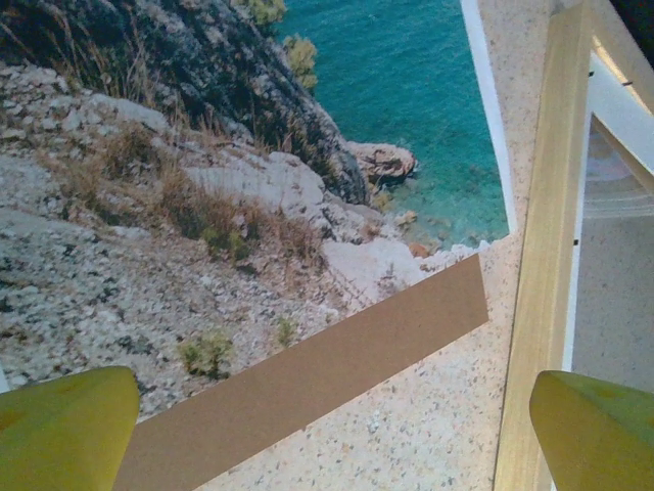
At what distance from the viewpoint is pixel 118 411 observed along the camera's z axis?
0.087 metres

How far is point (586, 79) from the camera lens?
301mm

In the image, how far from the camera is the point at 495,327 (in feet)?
0.832

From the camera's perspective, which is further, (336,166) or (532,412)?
(336,166)

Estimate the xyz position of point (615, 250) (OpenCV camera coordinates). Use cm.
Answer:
(27.3, 0.5, 37.3)

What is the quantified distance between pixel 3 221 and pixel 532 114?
12.65 inches

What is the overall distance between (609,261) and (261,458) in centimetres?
36.1

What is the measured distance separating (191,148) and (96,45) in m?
0.043

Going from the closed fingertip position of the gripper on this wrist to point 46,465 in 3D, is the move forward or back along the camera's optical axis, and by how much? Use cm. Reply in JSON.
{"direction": "back", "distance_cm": 2.7}

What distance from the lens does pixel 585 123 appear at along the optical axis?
303 mm

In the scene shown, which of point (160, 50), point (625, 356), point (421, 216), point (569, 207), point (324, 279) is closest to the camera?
point (160, 50)

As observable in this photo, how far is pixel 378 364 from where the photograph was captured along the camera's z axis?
193mm

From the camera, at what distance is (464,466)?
0.749 feet

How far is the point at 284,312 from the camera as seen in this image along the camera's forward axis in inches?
6.46

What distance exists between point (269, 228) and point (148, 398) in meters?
0.075

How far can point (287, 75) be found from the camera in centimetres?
17.1

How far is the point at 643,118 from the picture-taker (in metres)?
0.378

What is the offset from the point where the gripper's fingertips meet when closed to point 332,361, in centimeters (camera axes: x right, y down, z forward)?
(0.1, 1.8, 8.4)

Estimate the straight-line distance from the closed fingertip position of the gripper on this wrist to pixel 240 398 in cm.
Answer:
7.2

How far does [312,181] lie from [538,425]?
4.81 inches

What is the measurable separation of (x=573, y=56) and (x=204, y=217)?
12.21 inches

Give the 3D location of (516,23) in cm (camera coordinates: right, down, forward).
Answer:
(14.0, -16.3, 29.0)

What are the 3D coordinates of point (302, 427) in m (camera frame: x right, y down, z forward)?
(-0.010, 0.077, 0.167)

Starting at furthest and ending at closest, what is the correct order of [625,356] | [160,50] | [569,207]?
1. [625,356]
2. [569,207]
3. [160,50]

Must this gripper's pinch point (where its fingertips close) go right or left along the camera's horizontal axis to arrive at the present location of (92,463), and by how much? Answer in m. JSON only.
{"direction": "left", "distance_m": 0.048}

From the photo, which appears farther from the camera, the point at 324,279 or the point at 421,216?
the point at 421,216

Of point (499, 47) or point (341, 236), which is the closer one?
point (341, 236)
